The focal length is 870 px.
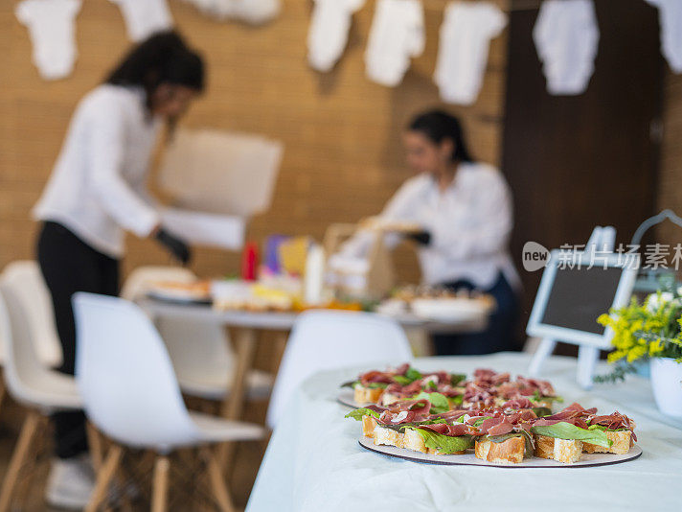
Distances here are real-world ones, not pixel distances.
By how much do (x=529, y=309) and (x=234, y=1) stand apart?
2311 millimetres

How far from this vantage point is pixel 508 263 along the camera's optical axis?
3.45 meters

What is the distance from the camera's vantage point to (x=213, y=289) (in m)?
2.81

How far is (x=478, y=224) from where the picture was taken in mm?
3433

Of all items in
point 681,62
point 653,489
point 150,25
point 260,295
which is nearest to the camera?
point 653,489

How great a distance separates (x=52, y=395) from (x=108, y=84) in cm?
111

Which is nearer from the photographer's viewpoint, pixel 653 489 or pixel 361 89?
pixel 653 489

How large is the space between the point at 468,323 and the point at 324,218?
1888mm

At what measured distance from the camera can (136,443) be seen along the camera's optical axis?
2.32 metres

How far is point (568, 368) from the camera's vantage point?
155 cm

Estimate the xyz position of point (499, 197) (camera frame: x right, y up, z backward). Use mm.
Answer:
(619, 226, -3391)

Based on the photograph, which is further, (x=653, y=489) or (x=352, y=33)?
(x=352, y=33)

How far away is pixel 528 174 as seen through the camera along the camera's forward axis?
186 inches

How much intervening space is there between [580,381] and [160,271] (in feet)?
9.67

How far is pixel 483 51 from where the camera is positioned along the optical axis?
4.29 m

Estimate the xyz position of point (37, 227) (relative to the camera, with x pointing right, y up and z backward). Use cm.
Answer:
(-153, 14, -441)

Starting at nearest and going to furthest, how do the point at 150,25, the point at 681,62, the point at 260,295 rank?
the point at 260,295 → the point at 681,62 → the point at 150,25

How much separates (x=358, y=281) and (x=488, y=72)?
1.94 meters

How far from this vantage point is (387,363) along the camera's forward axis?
60.6 inches

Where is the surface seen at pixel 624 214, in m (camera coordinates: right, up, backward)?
(1.58, 0.23, -4.84)

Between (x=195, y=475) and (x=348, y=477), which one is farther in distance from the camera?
(x=195, y=475)

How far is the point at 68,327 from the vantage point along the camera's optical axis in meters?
3.02

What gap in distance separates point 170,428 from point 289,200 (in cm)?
237
